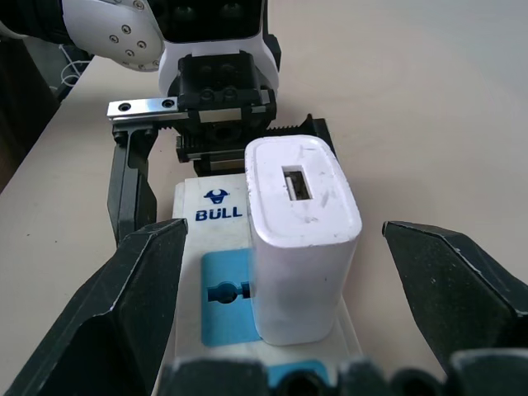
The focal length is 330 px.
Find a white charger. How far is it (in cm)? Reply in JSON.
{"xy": [305, 220], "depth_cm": 7.9}
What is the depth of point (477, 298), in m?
0.065
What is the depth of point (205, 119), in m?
0.149
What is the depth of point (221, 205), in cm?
14.1
